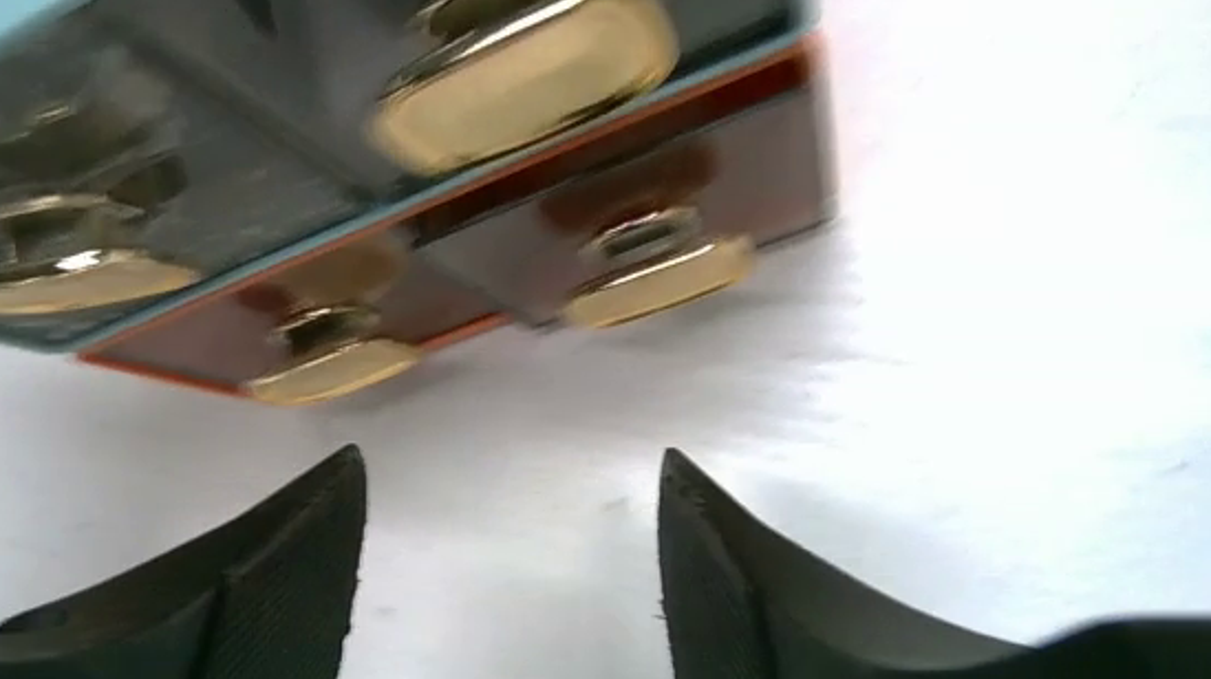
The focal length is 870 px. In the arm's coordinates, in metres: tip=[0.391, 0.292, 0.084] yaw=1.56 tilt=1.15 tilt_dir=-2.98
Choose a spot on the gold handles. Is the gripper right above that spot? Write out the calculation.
Gold handles: at (526, 65)
Going straight down, the gripper lands at: (621, 502)
Offset right in the image: about 0.024 m (measured in the arm's xy plane; from this camera angle, the point appears left of the landing spot)
Offset up in the image: about 0.043 m
Image right, in the arm's axes = (cos(yaw), sin(yaw)) = (cos(1.56), sin(1.56)) = (0.011, 1.000)
Image up, in the arm's axes = (-sin(yaw), cos(yaw)) = (-1.000, 0.011)
Move = offset right * image right + offset up * image up = 0.024 * (0.011, 1.000) + 0.043 * (-1.000, 0.011) = (-0.043, 0.024) m
Target = tip + move = (0.391, 0.292) + (-0.043, 0.024) = (0.348, 0.316) m
Length of the move = sqrt((-0.043)^2 + 0.024^2) = 0.049 m
Lined up (within 0.02 m)? 0.049 >= 0.02, so no
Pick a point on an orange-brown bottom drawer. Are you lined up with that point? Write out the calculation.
Orange-brown bottom drawer: at (722, 164)
Going straight down, the gripper lands at: (621, 502)
Offset right in the image: about 0.036 m
Offset up in the image: about 0.059 m
Image right, in the arm's axes = (cos(yaw), sin(yaw)) = (cos(1.56), sin(1.56)) = (0.011, 1.000)
Image up, in the arm's axes = (-sin(yaw), cos(yaw)) = (-1.000, 0.011)
Move = offset right * image right + offset up * image up = 0.036 * (0.011, 1.000) + 0.059 * (-1.000, 0.011) = (-0.059, 0.037) m
Target = tip + move = (0.391, 0.292) + (-0.059, 0.037) = (0.332, 0.329) m
Length of the move = sqrt((-0.059)^2 + 0.037^2) = 0.070 m
Lined up (within 0.02 m)? 0.070 >= 0.02, so no
